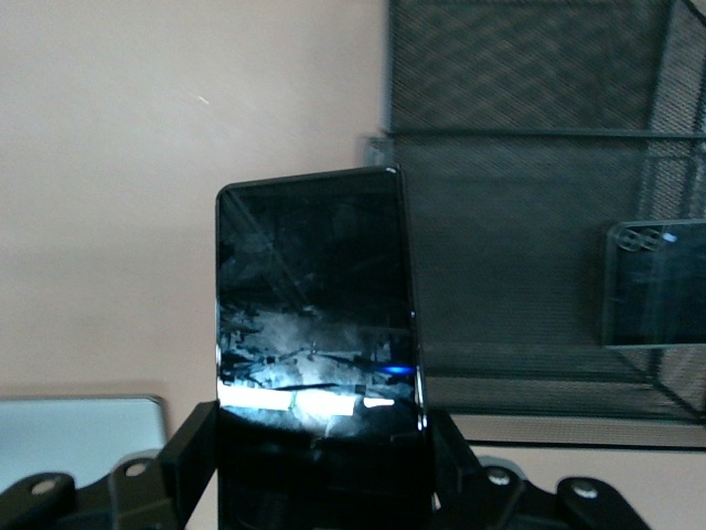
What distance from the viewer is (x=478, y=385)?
1.146 ft

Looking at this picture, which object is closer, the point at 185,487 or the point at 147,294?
the point at 185,487

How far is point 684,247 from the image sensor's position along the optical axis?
10.38 inches

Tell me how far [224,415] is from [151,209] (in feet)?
1.046

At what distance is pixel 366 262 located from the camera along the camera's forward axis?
0.516 ft

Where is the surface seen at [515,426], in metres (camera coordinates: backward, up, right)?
(-0.294, -0.111, 0.111)

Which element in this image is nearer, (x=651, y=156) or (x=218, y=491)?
(x=218, y=491)

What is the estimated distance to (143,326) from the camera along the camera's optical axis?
1.425 feet

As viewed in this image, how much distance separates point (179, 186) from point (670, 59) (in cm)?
45.1

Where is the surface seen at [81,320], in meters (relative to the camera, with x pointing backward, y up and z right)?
(-0.435, -0.056, -0.283)

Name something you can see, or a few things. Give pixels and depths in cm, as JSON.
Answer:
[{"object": "slim phone", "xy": [656, 285], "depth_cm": 26.8}, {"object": "squarish black phone", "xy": [318, 353], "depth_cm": 15.4}, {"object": "rack", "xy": [530, 66], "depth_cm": 37.4}]

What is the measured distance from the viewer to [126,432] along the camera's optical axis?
45.3 cm

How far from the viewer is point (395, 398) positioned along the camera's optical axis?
0.147 metres

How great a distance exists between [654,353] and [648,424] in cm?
9.0

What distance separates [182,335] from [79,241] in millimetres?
136

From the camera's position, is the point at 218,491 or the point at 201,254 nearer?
the point at 218,491

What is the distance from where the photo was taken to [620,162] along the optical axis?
0.388m

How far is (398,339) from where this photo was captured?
5.97 inches
